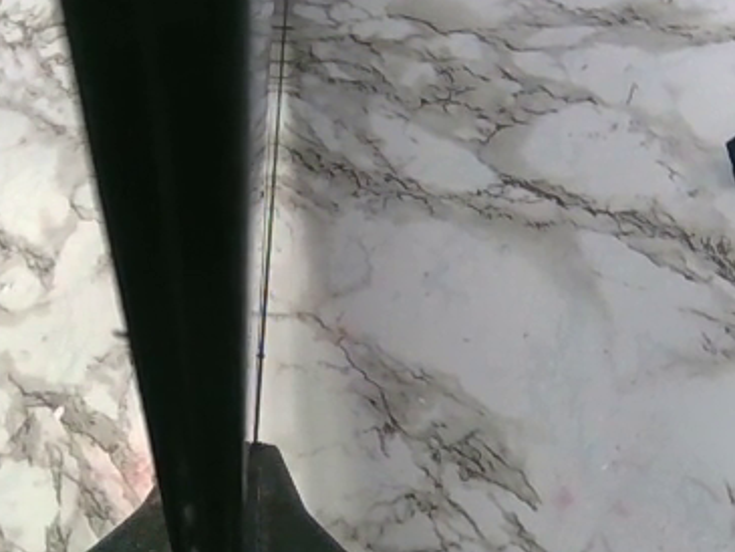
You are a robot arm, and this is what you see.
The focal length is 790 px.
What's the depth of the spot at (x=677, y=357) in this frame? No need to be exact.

12 in.

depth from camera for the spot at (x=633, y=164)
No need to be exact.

14 in.

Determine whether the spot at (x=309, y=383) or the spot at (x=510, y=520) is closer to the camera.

The spot at (x=510, y=520).

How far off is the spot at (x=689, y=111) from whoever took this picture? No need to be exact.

14 in.

